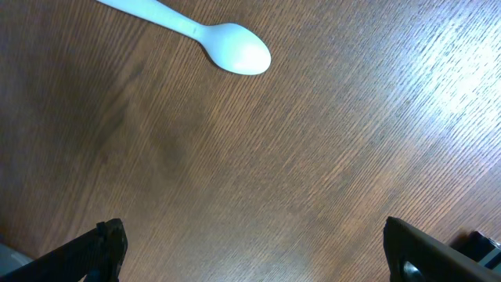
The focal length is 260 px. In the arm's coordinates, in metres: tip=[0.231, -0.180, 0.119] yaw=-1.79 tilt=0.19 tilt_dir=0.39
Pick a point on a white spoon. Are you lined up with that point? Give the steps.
White spoon: at (237, 50)
Where the gripper would land: (265, 141)
Offset right in the picture ≈ -0.021 m
Offset up in the picture ≈ 0.073 m
Picture right, in the arm's axes = (cos(yaw), sin(yaw)) = (cos(-1.79), sin(-1.79)) = (-0.217, -0.976)
Picture up, in the arm's axes = (-sin(yaw), cos(yaw)) = (0.976, -0.217)
Move = offset right × picture right + offset up × picture up = -0.021 × (-0.217, -0.976) + 0.073 × (0.976, -0.217) = (0.076, 0.005) m
Goal = tip + move = (0.231, -0.180) + (0.076, 0.005) = (0.307, -0.175) m
Distance to move = √(0.076² + 0.005²) = 0.076 m
Lined up (within 0.02 m)? 0.076 ≥ 0.02, so no
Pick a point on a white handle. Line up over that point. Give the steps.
White handle: at (176, 20)
Where the gripper would land: (265, 141)
Offset right in the picture ≈ -0.070 m
Offset up in the picture ≈ 0.096 m
Picture right, in the arm's axes = (cos(yaw), sin(yaw)) = (cos(-1.79), sin(-1.79)) = (-0.217, -0.976)
Picture up, in the arm's axes = (-sin(yaw), cos(yaw)) = (0.976, -0.217)
Move = offset right × picture right + offset up × picture up = -0.070 × (-0.217, -0.976) + 0.096 × (0.976, -0.217) = (0.109, 0.047) m
Goal = tip + move = (0.231, -0.180) + (0.109, 0.047) = (0.340, -0.133) m
Distance to move = √(0.109² + 0.047²) = 0.119 m
Lined up already (within 0.02 m)? 0.119 ≥ 0.02, so no
